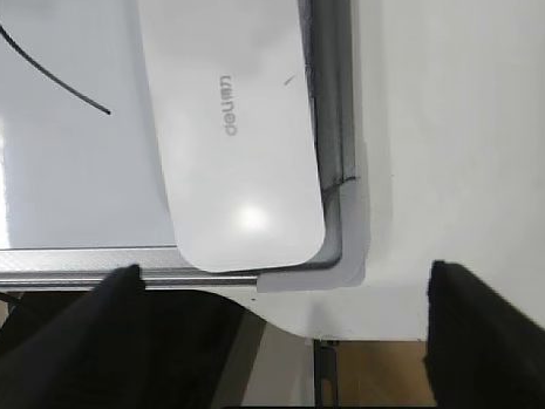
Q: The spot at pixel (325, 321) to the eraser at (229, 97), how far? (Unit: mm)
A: ~116 mm
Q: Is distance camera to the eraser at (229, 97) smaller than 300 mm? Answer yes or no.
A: yes
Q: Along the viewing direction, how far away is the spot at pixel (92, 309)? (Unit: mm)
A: ~98 mm
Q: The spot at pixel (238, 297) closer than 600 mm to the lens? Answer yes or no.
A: yes
